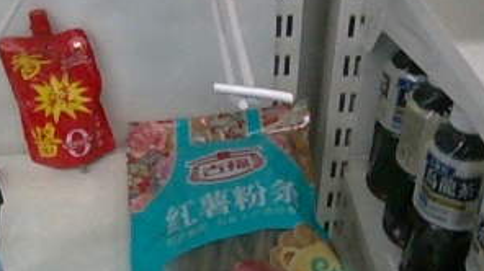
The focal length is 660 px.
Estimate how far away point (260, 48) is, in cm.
69.7
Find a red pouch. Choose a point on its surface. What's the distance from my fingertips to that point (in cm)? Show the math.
Where the fingertips would meet: at (262, 194), depth ≈ 10.0 cm
Red pouch: at (51, 69), depth ≈ 66.5 cm
Ahead = object depth − fingertip depth = 66.5 − 10.0 = 56.5 cm
Right of the fingertips ≈ -16.3 cm
Down from the fingertips ≈ 0.2 cm
Total distance = √(ahead² + right² + down²) = √(56.5² + (-16.3)² + 0.2²) = 58.8 cm
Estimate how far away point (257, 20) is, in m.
0.68
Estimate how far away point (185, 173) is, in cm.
65.0
